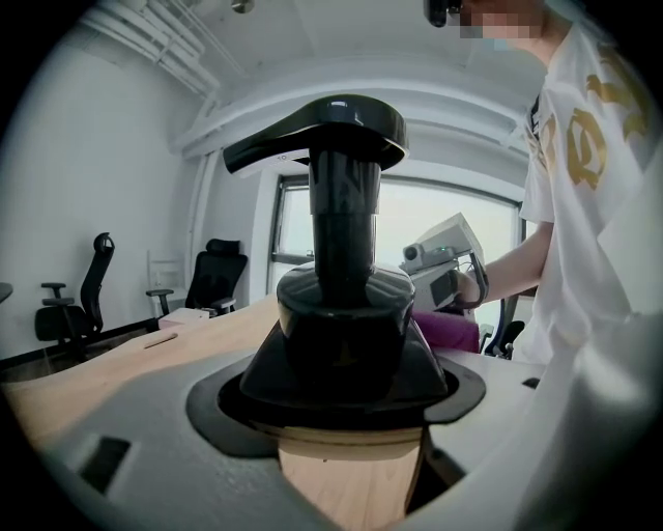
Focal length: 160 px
* **measured depth of pixel x=306, y=247 (centimetres):** 155
* **point-to-point distance pixel x=276, y=243–pixel x=236, y=350 (centimetres):** 135
* **distance pixel x=451, y=179 to pixel x=239, y=207 (centimetres):** 197
